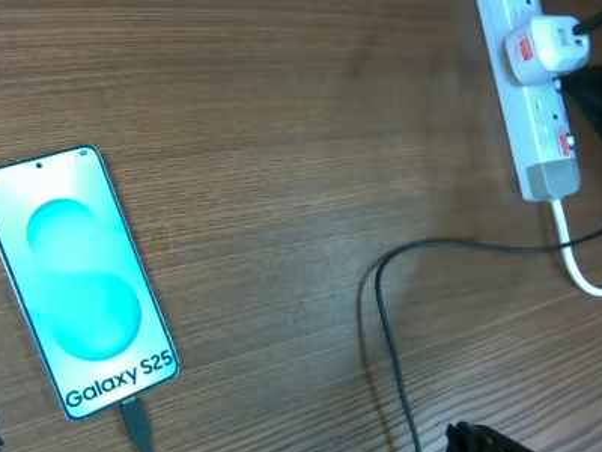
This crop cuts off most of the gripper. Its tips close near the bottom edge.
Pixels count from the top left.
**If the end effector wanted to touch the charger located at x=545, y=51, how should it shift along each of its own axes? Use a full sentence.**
Go 0.252 m to the right, 0.061 m up and 0.359 m forward.

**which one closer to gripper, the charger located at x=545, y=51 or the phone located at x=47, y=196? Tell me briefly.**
Pretty sure it's the phone.

